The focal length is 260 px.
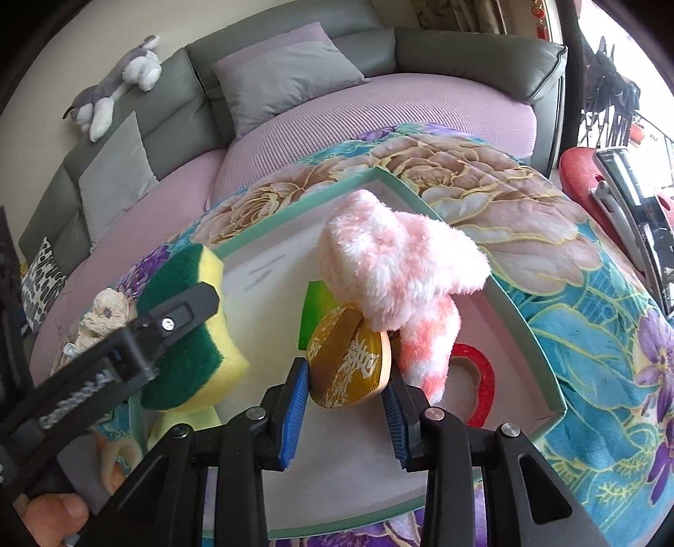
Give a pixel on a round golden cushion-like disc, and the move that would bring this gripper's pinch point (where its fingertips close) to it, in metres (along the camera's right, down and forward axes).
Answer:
(348, 364), offset (0.002, -0.008, -0.022)

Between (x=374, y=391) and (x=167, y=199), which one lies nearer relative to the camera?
(x=374, y=391)

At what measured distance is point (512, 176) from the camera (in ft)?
0.621

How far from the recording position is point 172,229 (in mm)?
417

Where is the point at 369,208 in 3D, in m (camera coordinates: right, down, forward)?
(0.014, -0.045, 0.126)

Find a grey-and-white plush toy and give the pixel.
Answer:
(114,84)

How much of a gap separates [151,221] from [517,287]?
0.657m

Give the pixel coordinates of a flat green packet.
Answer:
(314,312)

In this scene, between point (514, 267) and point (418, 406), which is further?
point (514, 267)

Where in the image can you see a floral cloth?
[590, 303]

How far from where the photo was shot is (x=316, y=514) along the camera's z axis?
112mm

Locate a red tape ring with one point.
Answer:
(485, 379)

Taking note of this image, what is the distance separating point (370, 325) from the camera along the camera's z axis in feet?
0.341

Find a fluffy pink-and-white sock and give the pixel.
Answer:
[396, 269]

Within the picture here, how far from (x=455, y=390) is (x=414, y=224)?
9.2 centimetres

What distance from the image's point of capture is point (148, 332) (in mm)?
78

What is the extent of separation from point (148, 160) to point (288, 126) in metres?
0.596

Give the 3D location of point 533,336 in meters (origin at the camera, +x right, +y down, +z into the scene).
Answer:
(0.096, 0.020, 0.103)

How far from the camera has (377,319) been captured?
3.90 inches

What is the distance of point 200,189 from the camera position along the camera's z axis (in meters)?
0.514

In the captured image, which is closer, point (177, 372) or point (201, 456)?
point (201, 456)

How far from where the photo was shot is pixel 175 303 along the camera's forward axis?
4.04 inches

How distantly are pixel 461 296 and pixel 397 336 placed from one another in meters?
0.072
